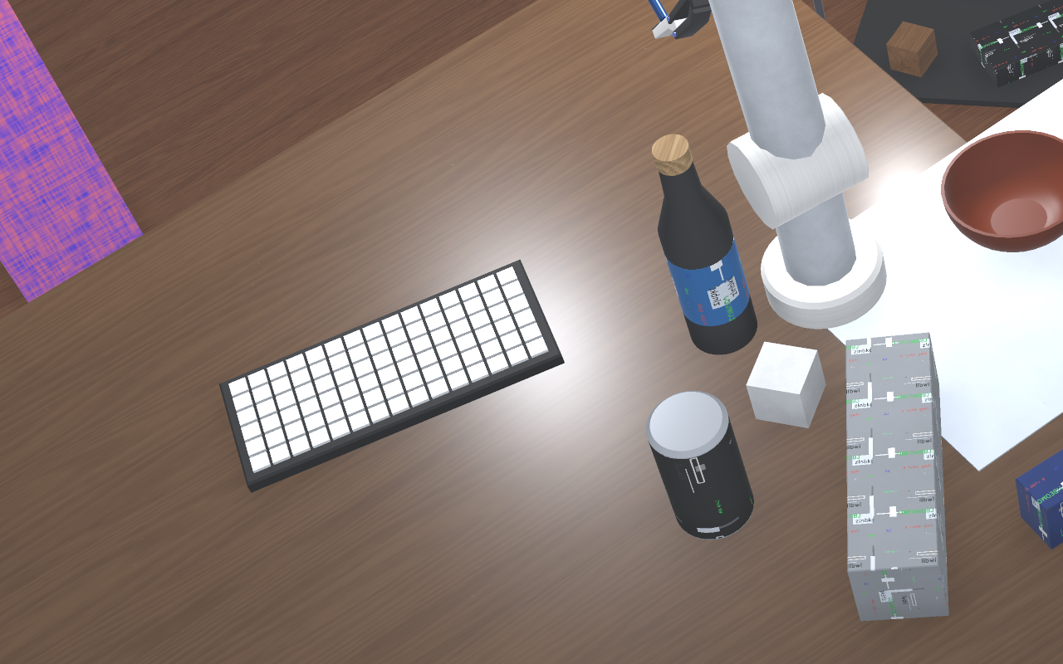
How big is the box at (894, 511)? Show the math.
True span ≈ 23.5 cm
Opposite edges: (887, 336), (899, 618)
Span in pixels = √((899 − 887)² + (618 − 336)²) = 282 px
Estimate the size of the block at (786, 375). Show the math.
True span ≈ 6.6 cm
Opposite edges: (779, 423), (792, 346)
Span in pixels = √((792 − 779)² + (423 − 346)²) = 78 px
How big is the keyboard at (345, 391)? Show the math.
True span ≈ 29.9 cm
Opposite edges: (234, 438), (541, 311)
Span in pixels = √((541 − 234)² + (438 − 311)²) = 332 px
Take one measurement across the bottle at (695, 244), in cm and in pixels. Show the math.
True span ≈ 5.8 cm
Opposite edges: (664, 253), (732, 234)
Span in pixels = √((732 − 664)² + (253 − 234)²) = 71 px
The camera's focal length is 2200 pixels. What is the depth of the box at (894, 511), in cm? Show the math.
Distance = focal length × true span ÷ span in pixels = 2200 × 23.5 ÷ 282 = 183.3 cm
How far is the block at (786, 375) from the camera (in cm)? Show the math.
Distance = focal length × true span ÷ span in pixels = 2200 × 6.6 ÷ 78 = 186.2 cm
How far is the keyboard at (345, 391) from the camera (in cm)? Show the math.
Distance = focal length × true span ÷ span in pixels = 2200 × 29.9 ÷ 332 = 198.1 cm
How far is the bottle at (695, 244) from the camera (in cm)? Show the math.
Distance = focal length × true span ÷ span in pixels = 2200 × 5.8 ÷ 71 = 179.7 cm
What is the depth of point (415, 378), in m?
1.96
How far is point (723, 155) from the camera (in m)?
2.06
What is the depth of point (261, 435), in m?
1.97
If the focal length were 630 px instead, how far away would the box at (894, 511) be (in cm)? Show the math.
Distance = focal length × true span ÷ span in pixels = 630 × 23.5 ÷ 282 = 52.5 cm
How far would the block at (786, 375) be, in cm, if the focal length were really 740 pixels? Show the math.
Distance = focal length × true span ÷ span in pixels = 740 × 6.6 ÷ 78 = 62.6 cm
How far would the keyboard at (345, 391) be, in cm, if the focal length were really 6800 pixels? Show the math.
Distance = focal length × true span ÷ span in pixels = 6800 × 29.9 ÷ 332 = 612.4 cm
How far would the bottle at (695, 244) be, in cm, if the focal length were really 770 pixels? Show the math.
Distance = focal length × true span ÷ span in pixels = 770 × 5.8 ÷ 71 = 62.9 cm
